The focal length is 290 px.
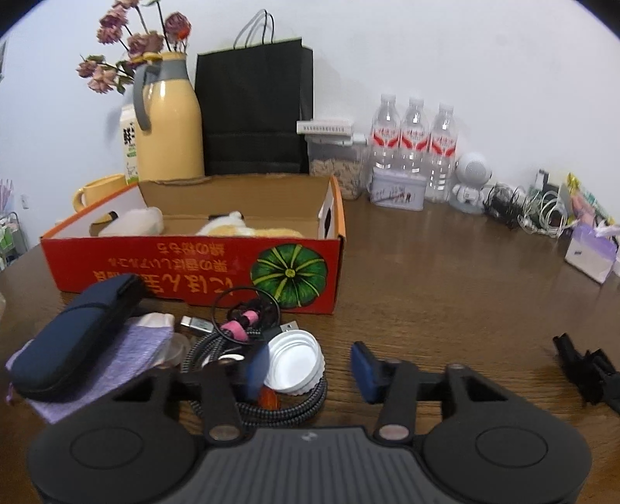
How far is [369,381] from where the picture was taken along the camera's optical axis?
0.094 meters

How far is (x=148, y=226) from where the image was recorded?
33.2cm

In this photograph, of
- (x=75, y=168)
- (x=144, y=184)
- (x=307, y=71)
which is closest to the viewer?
(x=144, y=184)

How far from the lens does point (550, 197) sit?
18.14 inches

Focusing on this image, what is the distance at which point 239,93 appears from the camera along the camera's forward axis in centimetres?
48.8

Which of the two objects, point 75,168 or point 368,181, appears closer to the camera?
point 368,181

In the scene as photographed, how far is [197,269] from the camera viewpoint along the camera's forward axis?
21.9 cm

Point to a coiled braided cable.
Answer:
(295, 403)

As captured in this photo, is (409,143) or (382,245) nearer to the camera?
(382,245)

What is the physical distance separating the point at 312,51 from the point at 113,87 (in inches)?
18.49

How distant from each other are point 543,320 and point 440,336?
0.471 ft

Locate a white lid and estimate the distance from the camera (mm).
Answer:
(295, 361), 165 mm

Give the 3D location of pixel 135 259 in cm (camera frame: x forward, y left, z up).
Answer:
(21.5, 15.0, 1.7)

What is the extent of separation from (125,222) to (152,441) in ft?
1.201

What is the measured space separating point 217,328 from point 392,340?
0.432ft

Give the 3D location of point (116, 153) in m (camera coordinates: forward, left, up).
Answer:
(0.718, 0.632, 0.413)

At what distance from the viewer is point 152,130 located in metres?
0.405

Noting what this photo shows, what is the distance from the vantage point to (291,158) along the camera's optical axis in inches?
20.81

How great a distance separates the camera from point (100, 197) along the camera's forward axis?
0.418 m
